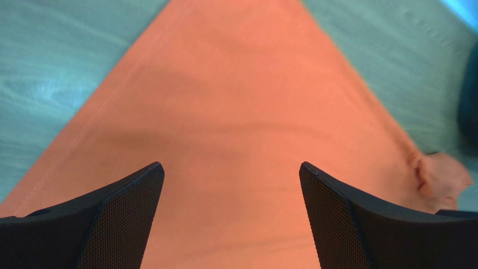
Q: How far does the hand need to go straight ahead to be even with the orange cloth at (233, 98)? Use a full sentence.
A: To be level with the orange cloth at (233, 98), the gripper must still advance 0.112 m.
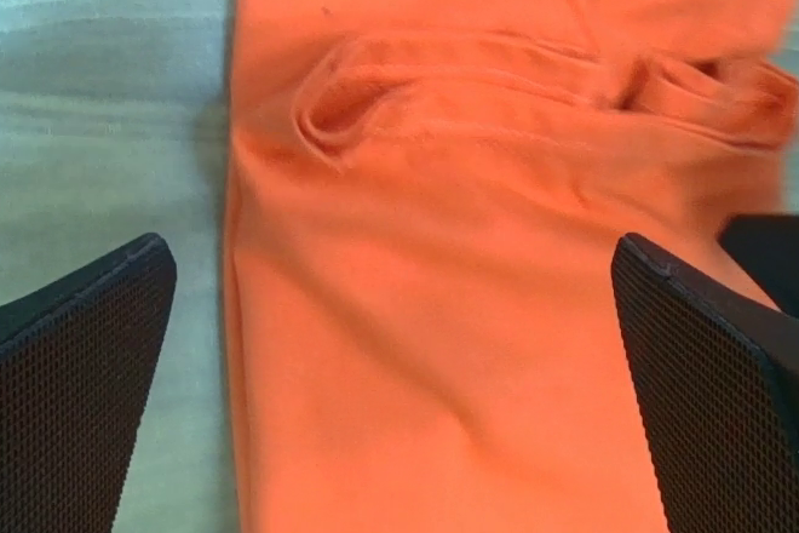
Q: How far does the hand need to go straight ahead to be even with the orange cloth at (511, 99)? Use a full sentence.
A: To be level with the orange cloth at (511, 99), the gripper must still advance 0.093 m.
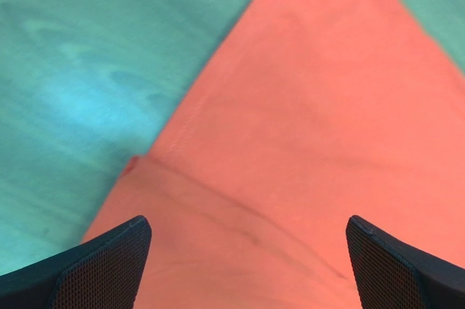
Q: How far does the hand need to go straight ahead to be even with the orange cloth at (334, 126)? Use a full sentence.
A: To be level with the orange cloth at (334, 126), the gripper must still advance 0.140 m.
